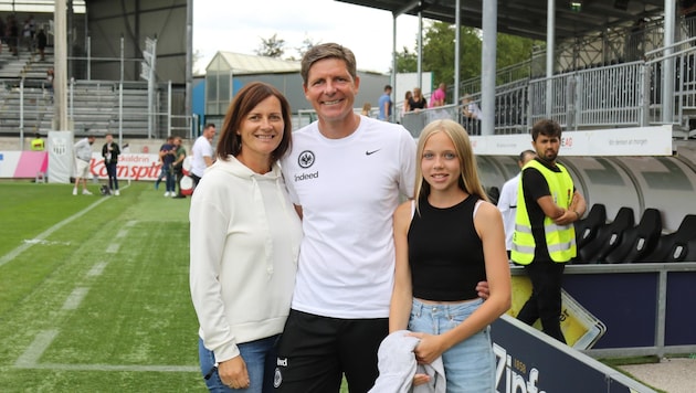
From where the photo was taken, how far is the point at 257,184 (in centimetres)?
306

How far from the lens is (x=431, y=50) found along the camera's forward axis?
58000 millimetres

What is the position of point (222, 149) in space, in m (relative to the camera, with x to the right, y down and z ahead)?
(-0.47, -0.18, 3.10)

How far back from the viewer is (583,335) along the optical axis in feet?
21.8

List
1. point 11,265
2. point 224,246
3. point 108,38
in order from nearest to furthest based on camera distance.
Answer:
point 224,246
point 11,265
point 108,38

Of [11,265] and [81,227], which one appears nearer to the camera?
[11,265]

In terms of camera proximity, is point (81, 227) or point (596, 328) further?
point (81, 227)

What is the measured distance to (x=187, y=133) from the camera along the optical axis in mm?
37781

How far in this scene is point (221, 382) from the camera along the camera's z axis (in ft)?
9.82

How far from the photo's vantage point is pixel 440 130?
115 inches

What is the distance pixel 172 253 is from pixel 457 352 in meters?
9.63

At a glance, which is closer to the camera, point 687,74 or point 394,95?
point 687,74

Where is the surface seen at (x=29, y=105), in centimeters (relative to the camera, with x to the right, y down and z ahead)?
(-1523, -436, 3947)

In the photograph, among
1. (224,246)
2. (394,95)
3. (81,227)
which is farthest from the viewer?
(394,95)

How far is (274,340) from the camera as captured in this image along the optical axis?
3.12 meters

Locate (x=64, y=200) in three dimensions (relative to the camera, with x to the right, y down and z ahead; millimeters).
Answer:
(-7260, 99, 21156)

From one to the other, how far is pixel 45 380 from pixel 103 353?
30.4 inches

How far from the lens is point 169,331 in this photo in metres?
7.29

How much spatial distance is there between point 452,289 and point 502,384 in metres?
1.77

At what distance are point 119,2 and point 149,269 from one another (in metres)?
39.9

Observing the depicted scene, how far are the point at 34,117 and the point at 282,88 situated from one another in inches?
467

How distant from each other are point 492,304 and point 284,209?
854mm

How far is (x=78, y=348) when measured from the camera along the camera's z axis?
663 cm
